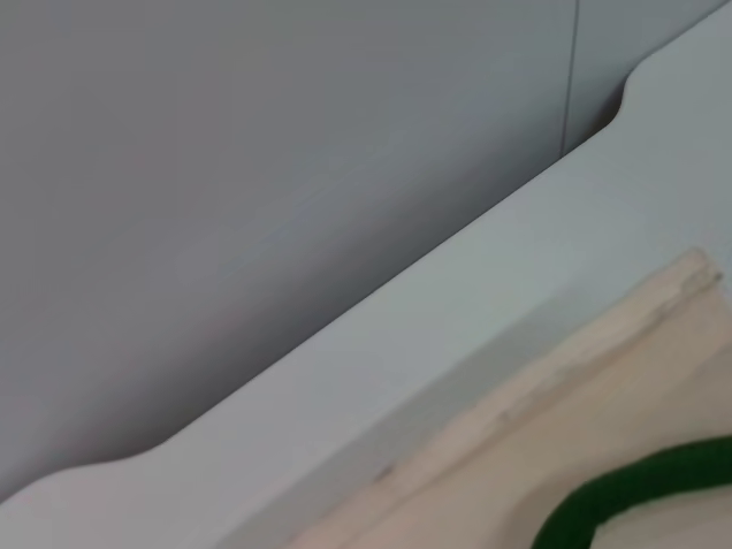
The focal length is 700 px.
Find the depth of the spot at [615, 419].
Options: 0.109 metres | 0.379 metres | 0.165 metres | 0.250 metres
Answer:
0.250 metres
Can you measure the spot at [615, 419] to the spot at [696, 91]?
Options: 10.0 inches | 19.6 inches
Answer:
10.0 inches
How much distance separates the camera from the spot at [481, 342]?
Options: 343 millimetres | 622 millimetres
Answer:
343 millimetres
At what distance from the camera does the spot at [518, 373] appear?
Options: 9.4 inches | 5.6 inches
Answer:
9.4 inches
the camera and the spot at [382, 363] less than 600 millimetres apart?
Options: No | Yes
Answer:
Yes
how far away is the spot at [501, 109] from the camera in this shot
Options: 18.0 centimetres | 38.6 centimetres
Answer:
38.6 centimetres
